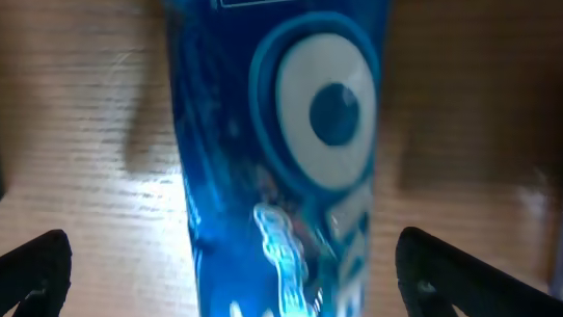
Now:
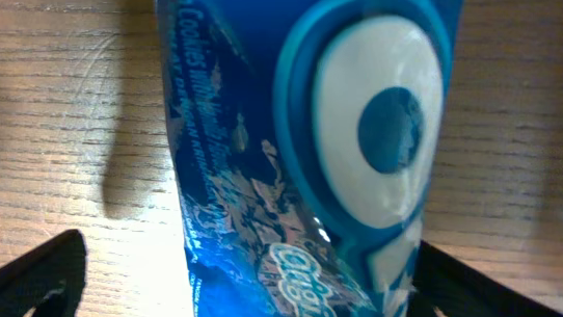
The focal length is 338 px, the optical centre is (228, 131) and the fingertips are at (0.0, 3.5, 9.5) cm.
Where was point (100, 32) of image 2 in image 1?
[118, 50]
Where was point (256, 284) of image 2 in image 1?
[244, 247]
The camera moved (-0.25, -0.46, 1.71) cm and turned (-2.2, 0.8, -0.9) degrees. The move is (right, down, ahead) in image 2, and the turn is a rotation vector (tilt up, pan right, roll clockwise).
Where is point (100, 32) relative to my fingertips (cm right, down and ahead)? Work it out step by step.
Match in image 1: (118, 50)
Lens distortion: small
Corrected for the turn = (118, 50) rotated by (2.2, -0.8, 0.9) degrees = (113, 34)
Shift in x = 113 − 100 = 13 px
Pixels from centre = 113 − 228 = -115 px
Depth = (focal length × move right − pixels from centre × move ahead) / shift = (338 × (-0.25) − (-115) × 1.71) / 13 = (-84.5 − (-196.65)) / 13 = 112.15 / 13 = 8.6 cm
Right of the camera = (x − centre x) × depth / focal length = (100 − 228) × 8.6 / 338 = -3.3 cm
Down from the camera = (y − centre y) × depth / focal length = (32 − 131) × 8.6 / 338 = -2.5 cm
From the fingertips = (right, down, depth) − fingertips = (-3.3, -2.5, 8.6) − (0.0, 3.5, 9.5) = (-3.3, -6.0, -0.9) cm
Between the fingers? no
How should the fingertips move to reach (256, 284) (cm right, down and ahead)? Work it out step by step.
Match in image 1: (244, 247)
Lens distortion: small
Corrected for the turn = (244, 247) rotated by (2.2, -0.8, 0.9) degrees = (237, 233)
Shift in y = 233 − 284 = -51 px
Pixels from centre = 233 − 131 = 102 px
Depth = (focal length × move down − pixels from centre × move ahead) / shift = (338 × (-0.46) − 102 × 1.71) / (-51) = (-155.48 − 174.42) / (-51) = -329.9 / (-51) = 6.5 cm
Right of the camera = (x − centre x) × depth / focal length = (256 − 228) × 6.5 / 338 = 0.5 cm
Down from the camera = (y − centre y) × depth / focal length = (284 − 131) × 6.5 / 338 = 2.9 cm
From the fingertips = (right, down, depth) − fingertips = (0.5, 2.9, 6.5) − (0.0, 3.5, 9.5) = (0.5, -0.6, -3.0) cm
Between the fingers? maybe
